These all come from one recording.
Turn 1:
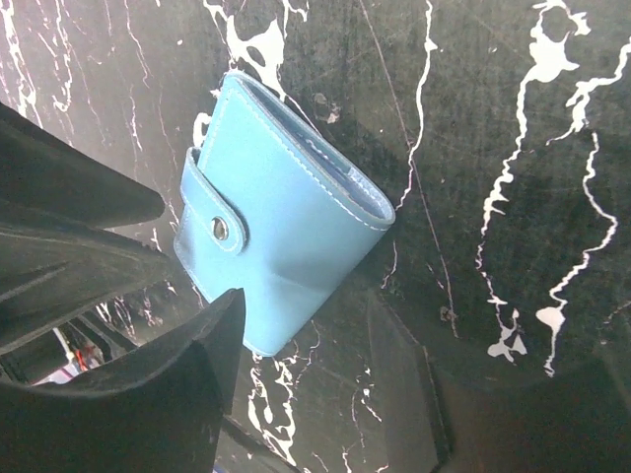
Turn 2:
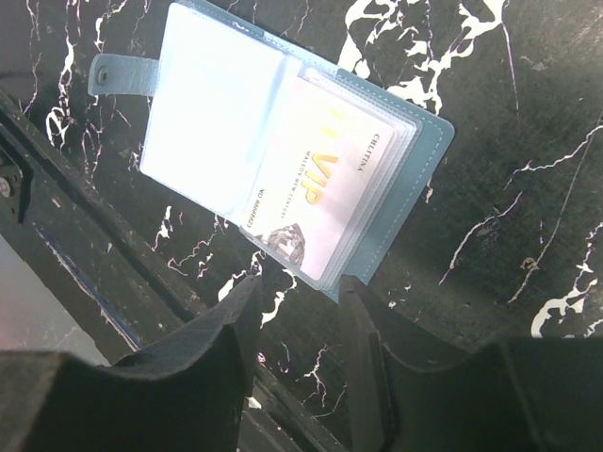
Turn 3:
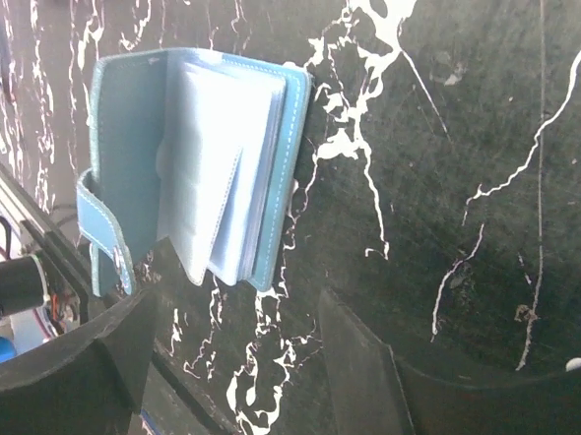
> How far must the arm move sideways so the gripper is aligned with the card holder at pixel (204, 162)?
1.5 cm to the left.
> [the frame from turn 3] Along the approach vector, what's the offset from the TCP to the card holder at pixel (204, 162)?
Around 7.6 cm.
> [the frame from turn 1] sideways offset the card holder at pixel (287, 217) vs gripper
0.6 cm to the left.
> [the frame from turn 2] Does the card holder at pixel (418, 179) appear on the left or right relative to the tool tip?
Right.
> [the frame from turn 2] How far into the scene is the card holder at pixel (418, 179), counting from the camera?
Around 17.5 cm.
